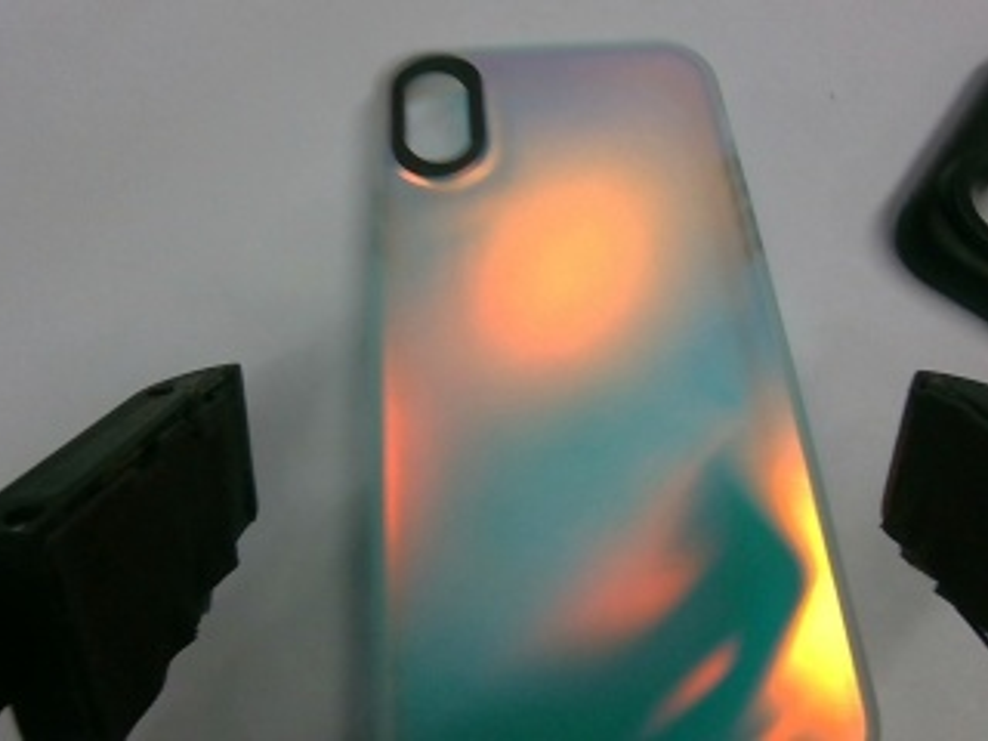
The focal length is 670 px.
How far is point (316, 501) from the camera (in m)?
0.12
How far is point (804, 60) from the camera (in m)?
0.16
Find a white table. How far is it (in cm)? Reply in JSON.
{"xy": [84, 186], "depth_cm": 13.9}
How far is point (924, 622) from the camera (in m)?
0.11
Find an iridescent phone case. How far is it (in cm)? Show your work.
Location: (594, 418)
Edges: (370, 403), (795, 390)
Apparent size = sqrt((795 - 370)^2 + (403 - 390)^2) = 425 px
True size: about 8.0 cm
Distance = focal length * true size / apparent size = 670 * 8.0 / 425 = 12.6 cm
